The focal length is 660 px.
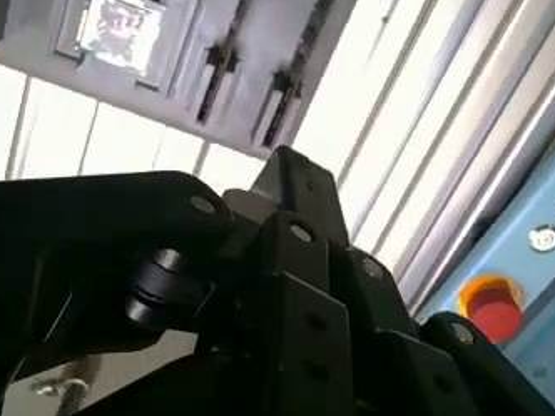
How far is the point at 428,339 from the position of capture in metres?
0.11

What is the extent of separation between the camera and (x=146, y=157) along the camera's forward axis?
37.7 cm

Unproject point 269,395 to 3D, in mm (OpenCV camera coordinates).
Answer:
(-1, 21, 74)

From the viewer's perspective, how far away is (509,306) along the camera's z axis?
1.183 ft

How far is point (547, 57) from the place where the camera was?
1.132 feet

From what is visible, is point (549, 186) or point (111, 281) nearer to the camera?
point (111, 281)

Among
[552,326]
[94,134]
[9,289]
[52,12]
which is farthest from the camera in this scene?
[552,326]

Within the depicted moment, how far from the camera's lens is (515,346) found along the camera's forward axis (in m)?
0.40

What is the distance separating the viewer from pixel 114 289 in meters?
0.10

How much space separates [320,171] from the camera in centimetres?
15.7

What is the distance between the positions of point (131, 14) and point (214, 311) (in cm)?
24.6

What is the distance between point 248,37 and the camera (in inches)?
13.18

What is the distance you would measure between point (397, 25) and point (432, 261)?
0.15 meters

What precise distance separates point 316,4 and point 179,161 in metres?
0.12

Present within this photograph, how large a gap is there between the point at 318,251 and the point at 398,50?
256mm

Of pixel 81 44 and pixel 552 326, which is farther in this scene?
pixel 552 326

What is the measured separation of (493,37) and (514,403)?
277mm

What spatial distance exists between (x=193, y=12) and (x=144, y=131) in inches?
3.05

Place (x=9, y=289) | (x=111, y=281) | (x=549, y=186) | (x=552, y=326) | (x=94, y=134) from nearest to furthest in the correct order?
(x=9, y=289), (x=111, y=281), (x=549, y=186), (x=94, y=134), (x=552, y=326)

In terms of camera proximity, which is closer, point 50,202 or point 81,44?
point 50,202

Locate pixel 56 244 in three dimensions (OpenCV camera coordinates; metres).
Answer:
(-0.029, 0.005, 0.085)

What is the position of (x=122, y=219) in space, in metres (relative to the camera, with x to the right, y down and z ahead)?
(-0.022, 0.002, 0.095)

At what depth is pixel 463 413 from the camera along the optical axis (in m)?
0.09
